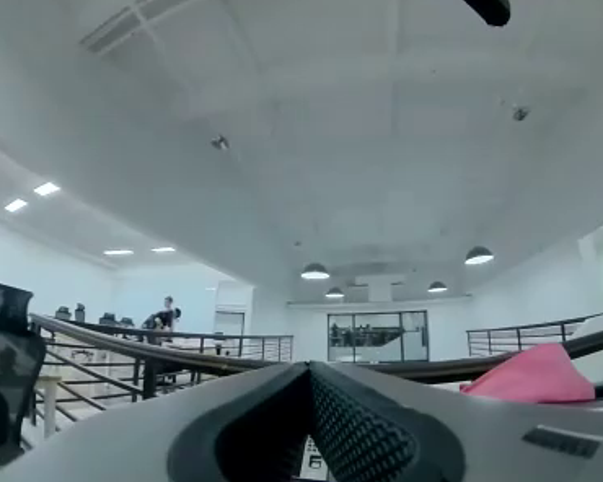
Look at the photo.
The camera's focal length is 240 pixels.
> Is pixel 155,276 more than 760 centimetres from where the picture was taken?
No.
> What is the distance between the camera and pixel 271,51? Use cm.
202.6
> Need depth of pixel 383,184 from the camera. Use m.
3.976
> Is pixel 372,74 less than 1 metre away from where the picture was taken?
No.
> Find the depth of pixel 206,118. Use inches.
110.7
